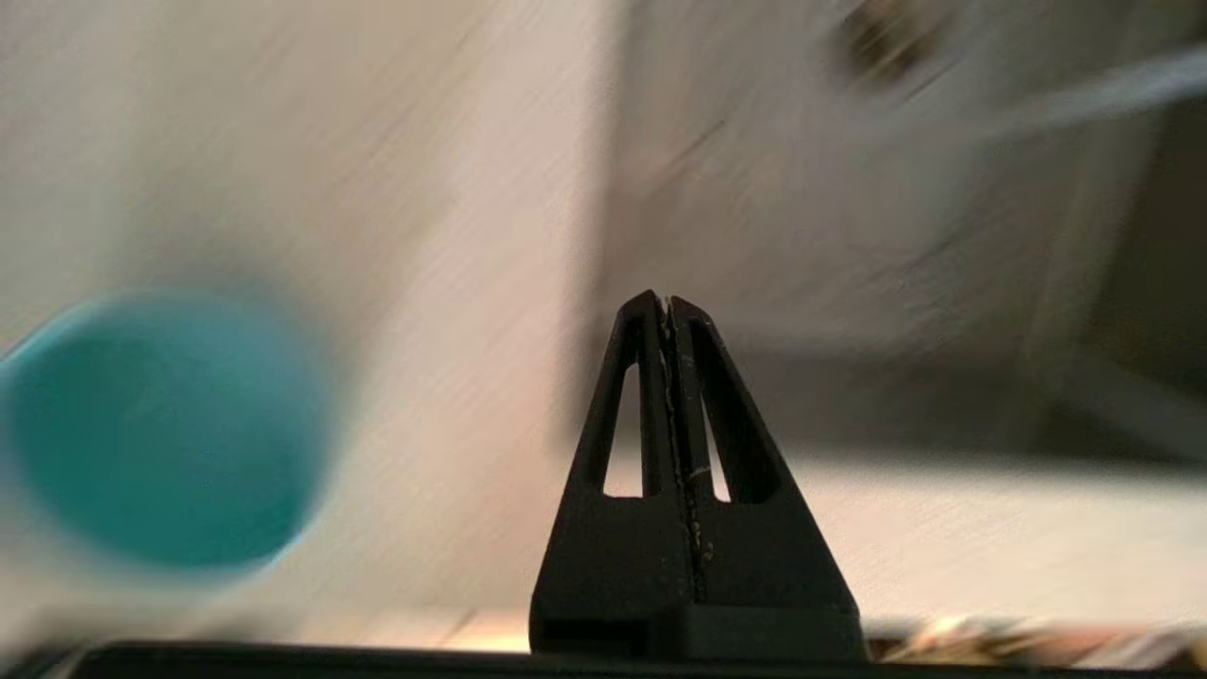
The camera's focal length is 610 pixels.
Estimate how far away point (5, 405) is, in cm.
25.6
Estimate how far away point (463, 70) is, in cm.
27.0
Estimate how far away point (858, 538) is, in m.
0.34
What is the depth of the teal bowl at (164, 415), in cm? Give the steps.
Real size ≈ 12.1 cm
Opposite edges: (164, 300), (164, 566)
Size in pixels = 566 - 300 = 266 px
Depth = focal length * real size / size in pixels = 610 * 12.1 / 266 = 27.7 cm
